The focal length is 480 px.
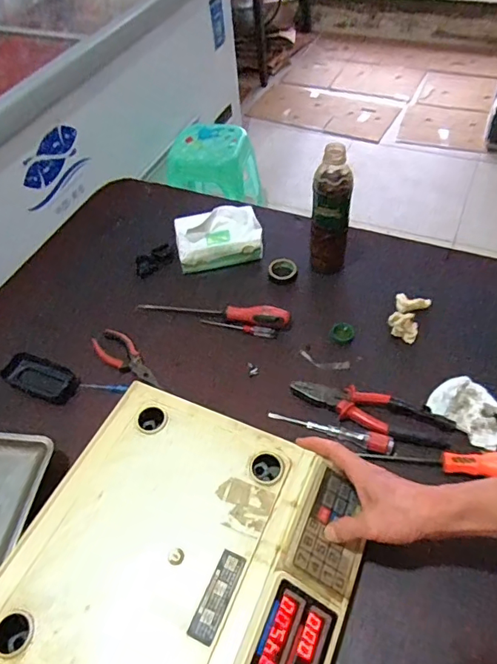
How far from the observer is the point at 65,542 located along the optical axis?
1.612ft

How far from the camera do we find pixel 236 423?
56.6 cm

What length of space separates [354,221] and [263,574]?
5.361ft

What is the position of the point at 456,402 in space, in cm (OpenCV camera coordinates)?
(27.1, 9.1, 62.3)

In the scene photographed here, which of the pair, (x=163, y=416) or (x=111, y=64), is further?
(x=111, y=64)

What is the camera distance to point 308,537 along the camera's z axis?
49.4 centimetres

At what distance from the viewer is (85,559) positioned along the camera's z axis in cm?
47.8

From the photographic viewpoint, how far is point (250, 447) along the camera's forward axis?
1.778 ft

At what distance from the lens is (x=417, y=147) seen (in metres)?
2.195

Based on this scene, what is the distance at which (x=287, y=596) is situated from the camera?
458mm

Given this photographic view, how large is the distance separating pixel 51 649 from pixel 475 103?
272.2 centimetres

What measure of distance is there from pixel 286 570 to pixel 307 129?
7.557 ft

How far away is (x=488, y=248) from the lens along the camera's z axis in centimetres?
182.8

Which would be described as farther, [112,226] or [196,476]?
[112,226]

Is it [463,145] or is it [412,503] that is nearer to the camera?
[412,503]

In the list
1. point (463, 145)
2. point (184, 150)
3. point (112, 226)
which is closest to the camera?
point (112, 226)

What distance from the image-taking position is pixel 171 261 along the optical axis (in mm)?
852

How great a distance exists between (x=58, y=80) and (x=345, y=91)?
157.8cm

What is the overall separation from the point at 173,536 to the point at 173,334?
1.163 ft

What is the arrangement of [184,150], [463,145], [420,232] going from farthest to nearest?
1. [463,145]
2. [420,232]
3. [184,150]

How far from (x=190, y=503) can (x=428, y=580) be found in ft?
0.902

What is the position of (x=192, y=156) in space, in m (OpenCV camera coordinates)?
(-0.194, -0.604, 1.651)

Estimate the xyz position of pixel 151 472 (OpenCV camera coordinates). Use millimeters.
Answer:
(-108, 157, 534)
